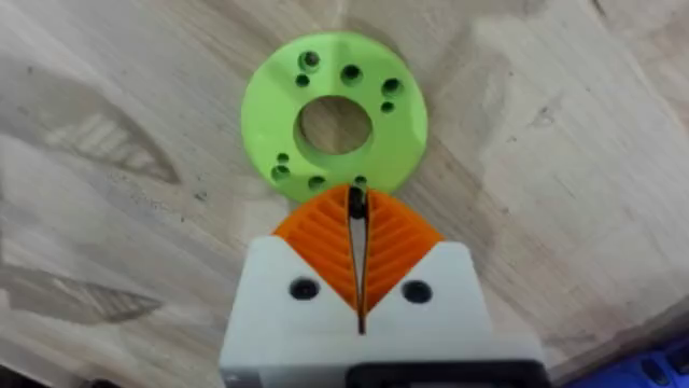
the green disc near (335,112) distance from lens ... 20 centimeters
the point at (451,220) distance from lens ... 23 centimeters
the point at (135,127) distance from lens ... 21 centimeters
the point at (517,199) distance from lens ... 22 centimeters
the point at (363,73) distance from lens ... 19 centimeters
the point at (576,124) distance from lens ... 20 centimeters
